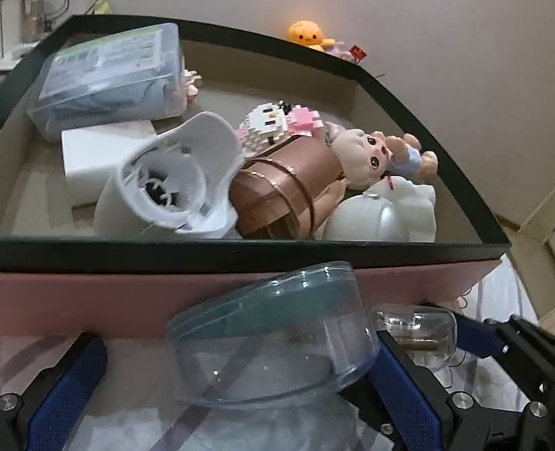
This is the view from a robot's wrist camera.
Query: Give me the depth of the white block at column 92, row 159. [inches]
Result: 4.7 inches, roughly.
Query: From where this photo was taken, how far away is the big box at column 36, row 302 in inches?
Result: Around 2.7 inches.
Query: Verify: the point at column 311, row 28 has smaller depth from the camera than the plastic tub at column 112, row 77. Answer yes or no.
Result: No.
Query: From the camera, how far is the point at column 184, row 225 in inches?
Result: The depth is 3.9 inches.
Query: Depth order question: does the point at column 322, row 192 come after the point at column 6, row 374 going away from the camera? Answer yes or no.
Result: Yes.
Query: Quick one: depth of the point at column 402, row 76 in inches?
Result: About 52.5 inches from the camera.
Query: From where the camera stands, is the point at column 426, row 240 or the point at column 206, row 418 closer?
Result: the point at column 206, row 418
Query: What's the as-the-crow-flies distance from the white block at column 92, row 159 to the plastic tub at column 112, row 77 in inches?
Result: Around 1.9 inches.
